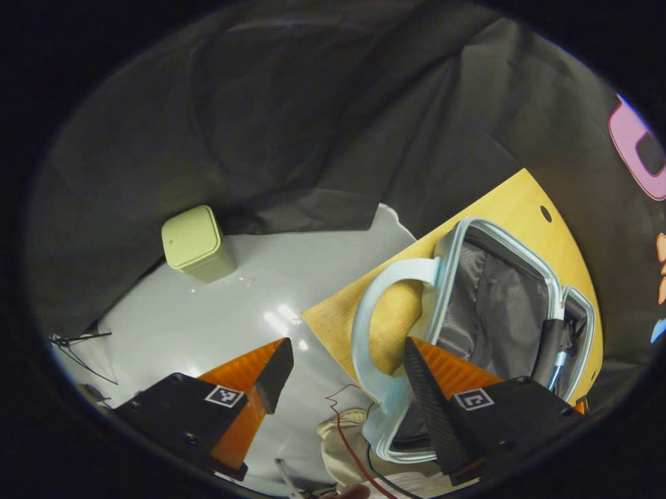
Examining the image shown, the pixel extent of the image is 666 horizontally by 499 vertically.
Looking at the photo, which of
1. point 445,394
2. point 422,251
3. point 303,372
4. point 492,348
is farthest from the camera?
point 303,372

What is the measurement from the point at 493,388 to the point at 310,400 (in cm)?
85.8

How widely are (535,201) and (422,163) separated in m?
0.479

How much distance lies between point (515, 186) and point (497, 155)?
9.98 inches

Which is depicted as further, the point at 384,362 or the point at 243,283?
the point at 243,283

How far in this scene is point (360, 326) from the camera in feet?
0.442

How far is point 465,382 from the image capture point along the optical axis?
0.070m

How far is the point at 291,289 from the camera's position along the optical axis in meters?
0.834

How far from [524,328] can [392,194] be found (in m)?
0.888

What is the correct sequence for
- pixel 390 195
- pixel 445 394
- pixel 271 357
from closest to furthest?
pixel 445 394, pixel 271 357, pixel 390 195

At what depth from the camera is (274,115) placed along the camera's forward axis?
13.99 inches

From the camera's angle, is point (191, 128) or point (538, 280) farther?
point (191, 128)

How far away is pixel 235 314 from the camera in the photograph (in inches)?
29.76

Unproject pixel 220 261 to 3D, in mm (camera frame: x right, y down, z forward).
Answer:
(-369, 43, 657)

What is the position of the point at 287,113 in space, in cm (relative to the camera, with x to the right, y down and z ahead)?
(-10.0, -31.6, 36.9)

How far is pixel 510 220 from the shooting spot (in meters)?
0.307

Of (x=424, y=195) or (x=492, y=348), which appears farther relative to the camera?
(x=424, y=195)

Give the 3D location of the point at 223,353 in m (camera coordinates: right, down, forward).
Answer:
(-0.425, 0.442, 0.683)

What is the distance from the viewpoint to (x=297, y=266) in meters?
0.875

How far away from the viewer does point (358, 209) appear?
904 millimetres

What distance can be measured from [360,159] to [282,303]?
0.652m

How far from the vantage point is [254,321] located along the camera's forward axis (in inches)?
29.87

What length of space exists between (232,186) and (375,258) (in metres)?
0.664
